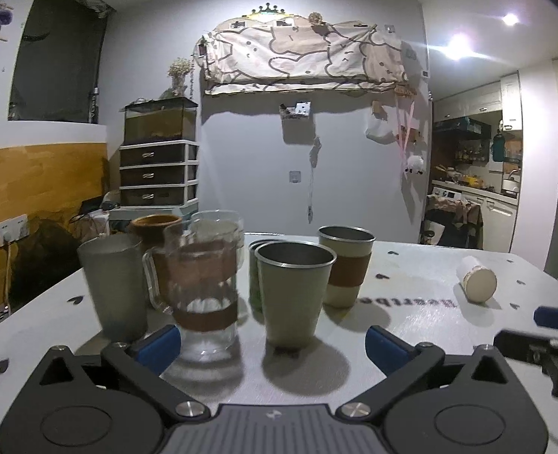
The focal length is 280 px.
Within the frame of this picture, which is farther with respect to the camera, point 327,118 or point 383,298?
point 327,118

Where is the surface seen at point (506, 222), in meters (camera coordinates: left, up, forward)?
(-1.815, 0.104, 1.703)

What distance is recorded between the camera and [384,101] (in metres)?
1.197

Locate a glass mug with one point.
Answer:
[200,285]

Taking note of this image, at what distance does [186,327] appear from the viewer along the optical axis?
0.878 feet

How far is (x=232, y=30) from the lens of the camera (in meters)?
1.154

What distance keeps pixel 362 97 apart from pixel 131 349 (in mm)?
1385

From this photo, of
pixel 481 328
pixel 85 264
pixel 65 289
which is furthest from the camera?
pixel 65 289

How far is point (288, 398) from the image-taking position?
0.713ft

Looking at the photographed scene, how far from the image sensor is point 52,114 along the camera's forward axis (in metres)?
0.928

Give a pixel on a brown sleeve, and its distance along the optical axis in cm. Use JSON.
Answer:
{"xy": [346, 266], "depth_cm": 36.5}

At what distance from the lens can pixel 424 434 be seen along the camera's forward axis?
0.043m

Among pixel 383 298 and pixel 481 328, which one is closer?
pixel 481 328

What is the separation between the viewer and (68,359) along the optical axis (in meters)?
0.066

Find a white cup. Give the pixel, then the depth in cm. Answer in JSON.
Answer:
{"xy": [477, 278], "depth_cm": 39.2}

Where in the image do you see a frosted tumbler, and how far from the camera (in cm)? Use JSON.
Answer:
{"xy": [114, 285], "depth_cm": 25.7}

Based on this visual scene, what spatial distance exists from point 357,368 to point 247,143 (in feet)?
3.929

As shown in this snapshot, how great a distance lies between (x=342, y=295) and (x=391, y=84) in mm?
1180

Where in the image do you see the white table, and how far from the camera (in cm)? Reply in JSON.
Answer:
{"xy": [416, 289], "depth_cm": 45.6}

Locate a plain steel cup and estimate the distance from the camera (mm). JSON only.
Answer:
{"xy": [293, 292], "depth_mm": 267}

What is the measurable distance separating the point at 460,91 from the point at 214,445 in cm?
340.9

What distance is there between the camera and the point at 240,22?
1152 mm

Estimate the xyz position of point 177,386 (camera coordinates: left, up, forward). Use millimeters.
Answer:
(96, -146, 219)
